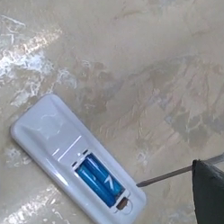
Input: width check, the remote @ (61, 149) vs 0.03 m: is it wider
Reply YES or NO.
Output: YES
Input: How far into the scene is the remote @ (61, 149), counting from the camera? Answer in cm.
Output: 27.6 cm
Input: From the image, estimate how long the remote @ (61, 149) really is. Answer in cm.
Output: 13.0 cm
